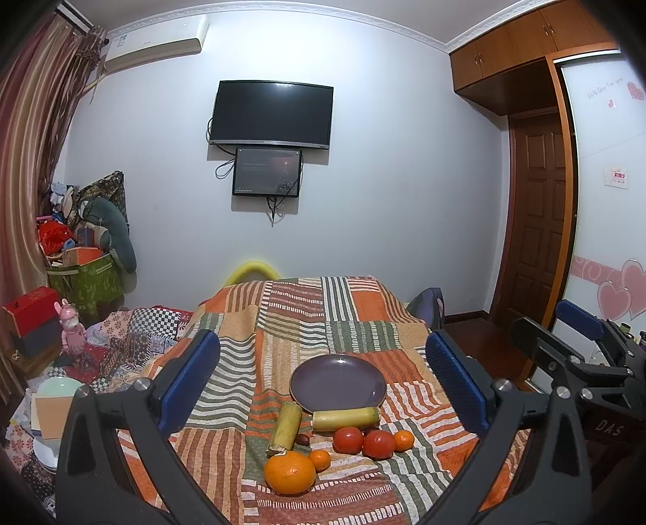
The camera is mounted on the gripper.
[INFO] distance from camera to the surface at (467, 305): 200.2 centimetres
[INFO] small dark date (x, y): (303, 439)
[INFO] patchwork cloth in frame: yes
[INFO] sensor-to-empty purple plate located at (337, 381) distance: 47.2 centimetres
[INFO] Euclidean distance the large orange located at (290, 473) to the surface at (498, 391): 27.2 centimetres
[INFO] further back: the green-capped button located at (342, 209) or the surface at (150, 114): green-capped button not visible
